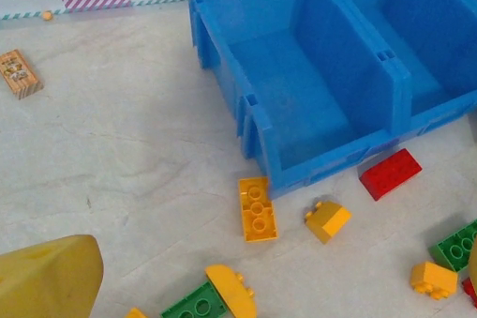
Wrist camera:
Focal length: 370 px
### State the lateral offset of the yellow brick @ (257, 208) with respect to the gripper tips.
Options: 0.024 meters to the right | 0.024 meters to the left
0.024 meters to the left

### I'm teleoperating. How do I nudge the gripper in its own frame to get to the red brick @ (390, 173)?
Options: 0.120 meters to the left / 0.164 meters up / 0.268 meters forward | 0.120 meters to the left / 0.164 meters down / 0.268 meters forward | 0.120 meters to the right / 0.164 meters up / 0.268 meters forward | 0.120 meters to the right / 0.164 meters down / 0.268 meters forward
0.120 meters to the right / 0.164 meters down / 0.268 meters forward

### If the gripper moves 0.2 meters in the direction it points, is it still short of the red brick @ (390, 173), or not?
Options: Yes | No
Yes

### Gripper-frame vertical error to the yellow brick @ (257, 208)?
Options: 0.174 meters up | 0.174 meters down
0.174 meters down

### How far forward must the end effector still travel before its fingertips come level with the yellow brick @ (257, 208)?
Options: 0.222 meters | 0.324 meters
0.222 meters

